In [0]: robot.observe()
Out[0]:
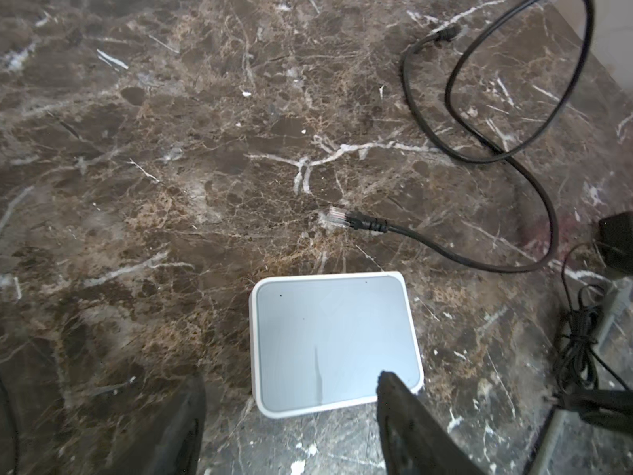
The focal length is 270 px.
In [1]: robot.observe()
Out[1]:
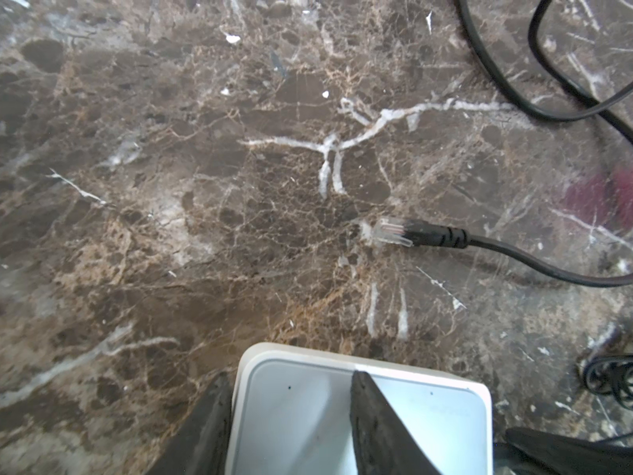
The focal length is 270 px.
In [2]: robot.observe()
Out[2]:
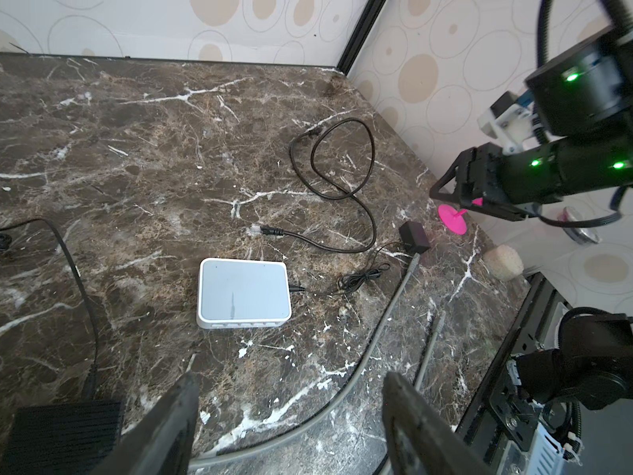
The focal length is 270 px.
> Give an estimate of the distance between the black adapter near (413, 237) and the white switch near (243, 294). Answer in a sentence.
Between the black adapter near (413, 237) and the white switch near (243, 294), the distance is 32.4 cm.
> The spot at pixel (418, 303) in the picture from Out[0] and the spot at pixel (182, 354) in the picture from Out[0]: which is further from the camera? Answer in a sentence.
Checking the spot at pixel (418, 303) in the picture from Out[0] against the spot at pixel (182, 354) in the picture from Out[0], the farther from the camera turns out to be the spot at pixel (418, 303) in the picture from Out[0].
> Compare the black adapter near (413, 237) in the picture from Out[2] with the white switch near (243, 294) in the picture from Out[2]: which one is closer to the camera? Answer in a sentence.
In the depth comparison of the black adapter near (413, 237) in the picture from Out[2] and the white switch near (243, 294) in the picture from Out[2], the closer one is the white switch.
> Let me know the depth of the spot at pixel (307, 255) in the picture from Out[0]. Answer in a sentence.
The distance between the camera and the spot at pixel (307, 255) in the picture from Out[0] comes out to 19.4 cm.
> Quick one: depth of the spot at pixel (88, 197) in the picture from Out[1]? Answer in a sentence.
The spot at pixel (88, 197) in the picture from Out[1] sits 10.2 cm from the camera.
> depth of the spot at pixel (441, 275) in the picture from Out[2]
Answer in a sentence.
The spot at pixel (441, 275) in the picture from Out[2] is at a depth of 50.1 cm.
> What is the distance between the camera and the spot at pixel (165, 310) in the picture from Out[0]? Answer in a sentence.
The estimated depth of the spot at pixel (165, 310) in the picture from Out[0] from the camera is 15.3 cm.
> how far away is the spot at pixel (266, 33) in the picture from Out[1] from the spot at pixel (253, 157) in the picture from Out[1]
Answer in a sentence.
The real-world distance between the spot at pixel (253, 157) in the picture from Out[1] and the spot at pixel (266, 33) in the picture from Out[1] is approximately 7.1 cm.
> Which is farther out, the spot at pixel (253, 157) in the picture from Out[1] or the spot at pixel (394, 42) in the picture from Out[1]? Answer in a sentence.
Seen from the camera, of the spot at pixel (253, 157) in the picture from Out[1] and the spot at pixel (394, 42) in the picture from Out[1] the further one is the spot at pixel (394, 42) in the picture from Out[1].
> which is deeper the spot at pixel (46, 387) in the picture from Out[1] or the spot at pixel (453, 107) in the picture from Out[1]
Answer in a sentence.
Looking at the spot at pixel (46, 387) in the picture from Out[1] and the spot at pixel (453, 107) in the picture from Out[1], the one further back is the spot at pixel (453, 107) in the picture from Out[1].
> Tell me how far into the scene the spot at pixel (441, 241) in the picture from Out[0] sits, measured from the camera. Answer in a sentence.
The scene depth at the spot at pixel (441, 241) in the picture from Out[0] is 23.8 cm.
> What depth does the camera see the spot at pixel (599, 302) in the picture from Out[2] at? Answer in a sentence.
From the look of it, the spot at pixel (599, 302) in the picture from Out[2] is 61.8 cm from the camera.
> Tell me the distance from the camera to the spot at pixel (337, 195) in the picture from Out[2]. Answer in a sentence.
The spot at pixel (337, 195) in the picture from Out[2] is at a depth of 48.5 cm.
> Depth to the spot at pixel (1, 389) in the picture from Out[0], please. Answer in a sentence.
Seen from the camera, the spot at pixel (1, 389) in the picture from Out[0] lies at a depth of 11.8 cm.
